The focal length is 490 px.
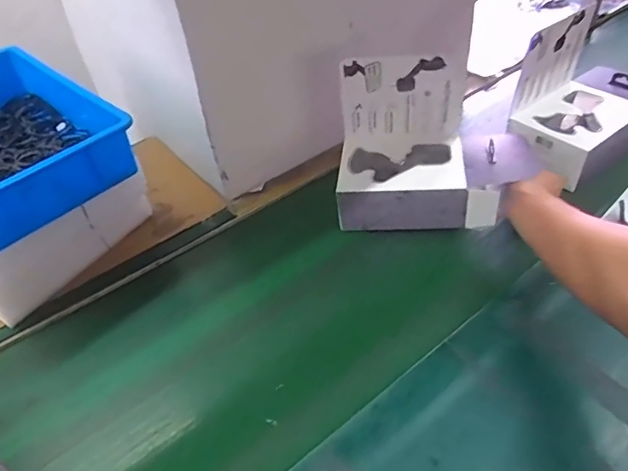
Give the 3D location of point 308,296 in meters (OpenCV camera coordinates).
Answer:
(-0.008, 0.091, 0.723)

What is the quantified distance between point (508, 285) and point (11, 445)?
687 millimetres

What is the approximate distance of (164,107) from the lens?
3.004 ft

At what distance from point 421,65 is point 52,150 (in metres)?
0.590

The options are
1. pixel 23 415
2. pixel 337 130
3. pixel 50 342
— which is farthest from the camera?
pixel 337 130

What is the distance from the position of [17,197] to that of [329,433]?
48.0 centimetres

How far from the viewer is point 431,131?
83.8cm

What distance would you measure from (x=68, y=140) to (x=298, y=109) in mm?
381

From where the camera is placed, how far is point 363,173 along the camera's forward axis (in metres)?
0.782

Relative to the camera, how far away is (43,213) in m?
0.632

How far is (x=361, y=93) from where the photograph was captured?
80.4cm

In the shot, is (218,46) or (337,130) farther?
(337,130)

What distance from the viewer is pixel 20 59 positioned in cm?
87.8

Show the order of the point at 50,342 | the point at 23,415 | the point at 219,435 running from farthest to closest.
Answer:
the point at 50,342 > the point at 23,415 > the point at 219,435

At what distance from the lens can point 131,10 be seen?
0.779 metres

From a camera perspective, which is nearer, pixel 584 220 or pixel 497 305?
pixel 584 220

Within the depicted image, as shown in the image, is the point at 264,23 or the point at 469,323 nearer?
the point at 469,323

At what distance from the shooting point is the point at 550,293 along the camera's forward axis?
67.7 cm

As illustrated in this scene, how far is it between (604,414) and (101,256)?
74.1 centimetres

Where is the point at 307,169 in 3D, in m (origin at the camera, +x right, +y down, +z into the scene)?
(-0.012, -0.124, 0.910)

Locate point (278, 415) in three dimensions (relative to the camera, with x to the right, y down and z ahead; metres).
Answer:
(-0.043, 0.219, 0.591)

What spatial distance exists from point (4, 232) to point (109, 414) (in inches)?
10.85

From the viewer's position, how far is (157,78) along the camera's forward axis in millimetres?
865
